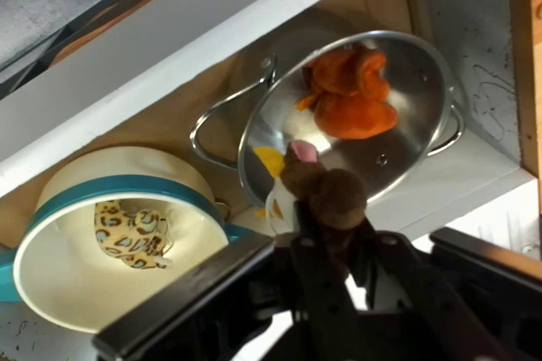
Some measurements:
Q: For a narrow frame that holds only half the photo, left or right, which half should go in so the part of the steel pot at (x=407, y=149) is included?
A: right
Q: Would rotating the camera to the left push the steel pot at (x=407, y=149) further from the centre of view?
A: yes
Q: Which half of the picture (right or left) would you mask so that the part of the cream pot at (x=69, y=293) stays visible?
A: right
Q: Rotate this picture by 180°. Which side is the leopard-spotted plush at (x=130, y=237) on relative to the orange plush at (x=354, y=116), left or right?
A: right
